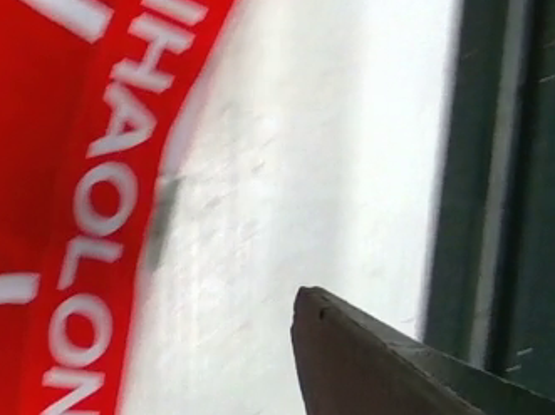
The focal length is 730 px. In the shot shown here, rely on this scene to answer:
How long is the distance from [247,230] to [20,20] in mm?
104

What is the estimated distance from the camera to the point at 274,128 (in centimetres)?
25.6

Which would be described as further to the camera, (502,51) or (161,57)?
(502,51)

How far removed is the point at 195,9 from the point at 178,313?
10.3cm

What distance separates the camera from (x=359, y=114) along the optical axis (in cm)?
26.6

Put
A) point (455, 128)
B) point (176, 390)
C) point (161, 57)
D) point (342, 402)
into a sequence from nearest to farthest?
point (342, 402), point (161, 57), point (176, 390), point (455, 128)

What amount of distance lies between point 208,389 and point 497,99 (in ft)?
0.482

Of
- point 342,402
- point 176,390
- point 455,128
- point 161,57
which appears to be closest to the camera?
point 342,402

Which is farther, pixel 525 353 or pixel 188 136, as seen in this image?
pixel 525 353

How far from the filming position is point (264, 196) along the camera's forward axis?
0.258 m

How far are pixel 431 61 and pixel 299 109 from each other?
0.050 meters

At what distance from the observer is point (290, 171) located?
0.852 feet

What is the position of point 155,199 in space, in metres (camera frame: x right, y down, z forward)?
(-0.041, -0.003, 0.239)

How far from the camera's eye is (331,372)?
0.421 feet

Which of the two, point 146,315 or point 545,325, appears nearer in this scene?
point 146,315

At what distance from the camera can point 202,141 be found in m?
0.248

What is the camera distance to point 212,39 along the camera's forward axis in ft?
0.790

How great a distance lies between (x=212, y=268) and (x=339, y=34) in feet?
0.299

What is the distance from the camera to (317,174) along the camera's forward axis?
263 millimetres

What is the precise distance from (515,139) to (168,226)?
132mm

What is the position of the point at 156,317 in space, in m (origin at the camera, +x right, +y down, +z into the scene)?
(-0.042, 0.038, 0.250)

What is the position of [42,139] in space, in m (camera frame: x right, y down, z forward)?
(-0.075, -0.022, 0.224)

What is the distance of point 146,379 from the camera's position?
251mm
